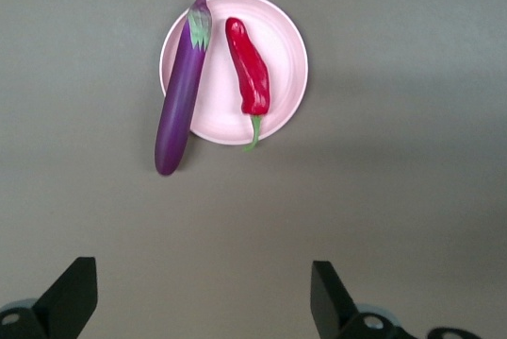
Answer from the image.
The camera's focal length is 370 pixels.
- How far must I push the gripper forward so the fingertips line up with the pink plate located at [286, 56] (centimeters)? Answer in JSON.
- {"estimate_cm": 35.2}
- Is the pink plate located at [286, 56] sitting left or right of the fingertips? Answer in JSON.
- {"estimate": "right"}
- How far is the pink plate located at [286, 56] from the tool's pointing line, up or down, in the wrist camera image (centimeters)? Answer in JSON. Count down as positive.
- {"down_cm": -15.2}
